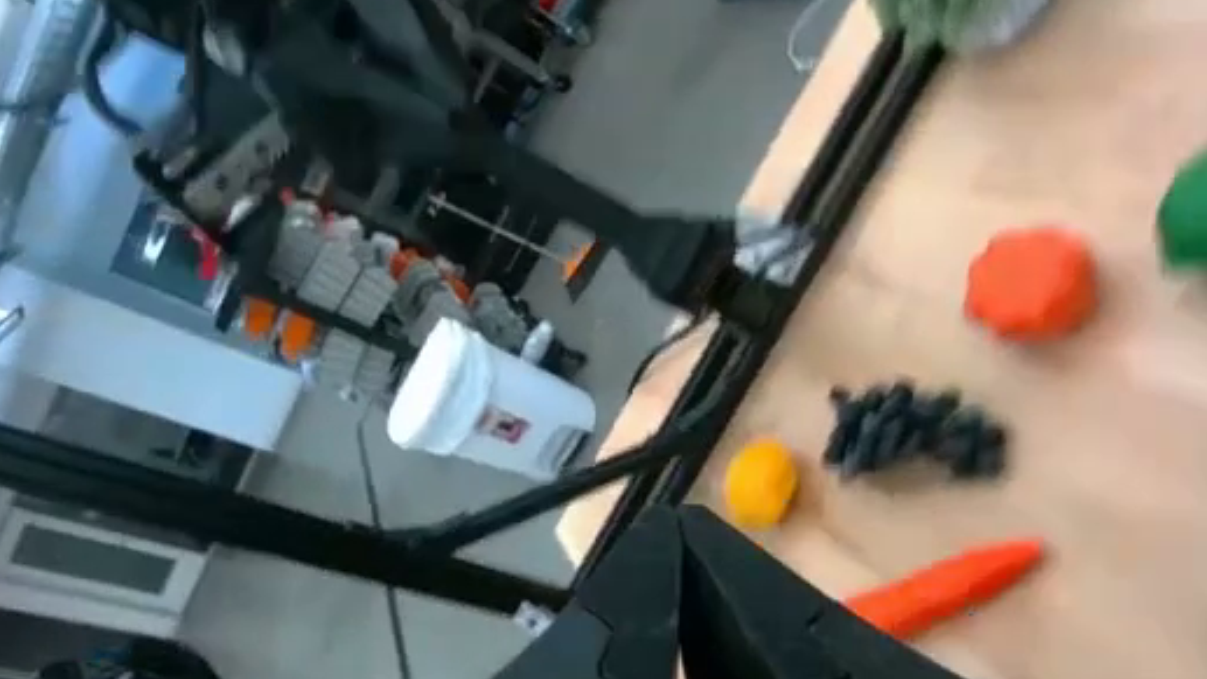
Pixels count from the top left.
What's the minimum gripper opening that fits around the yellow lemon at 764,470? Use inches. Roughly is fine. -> 2 in wide.
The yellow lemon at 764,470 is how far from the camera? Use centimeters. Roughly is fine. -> About 62 cm.
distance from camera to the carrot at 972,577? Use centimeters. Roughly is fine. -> Maybe 47 cm.
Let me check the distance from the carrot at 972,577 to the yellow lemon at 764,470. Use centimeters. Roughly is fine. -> That's roughly 19 cm.
